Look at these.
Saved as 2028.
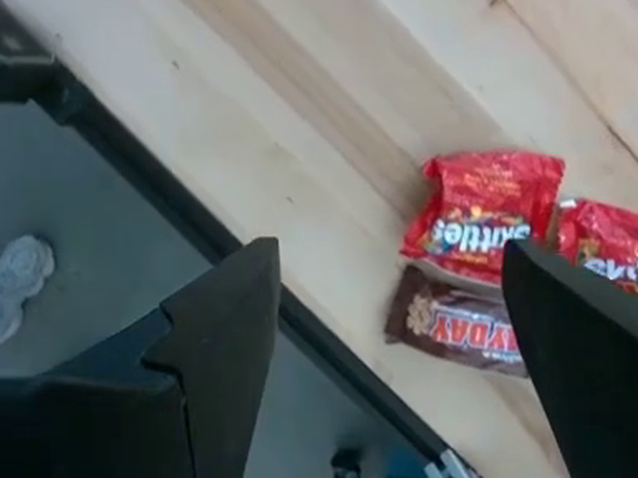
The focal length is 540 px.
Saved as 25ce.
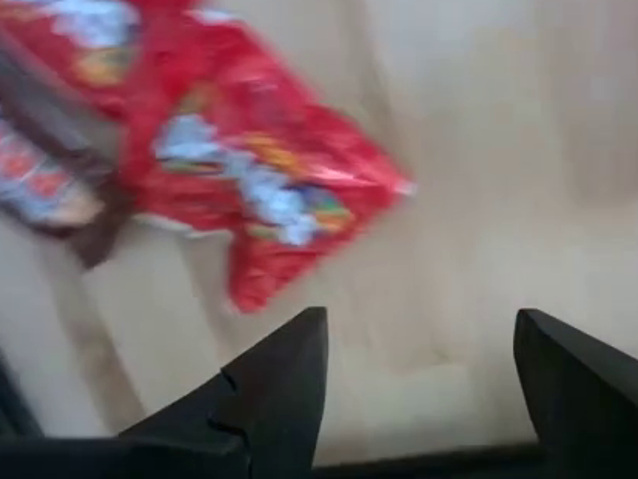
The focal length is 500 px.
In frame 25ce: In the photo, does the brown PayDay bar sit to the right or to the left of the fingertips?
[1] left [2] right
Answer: [1] left
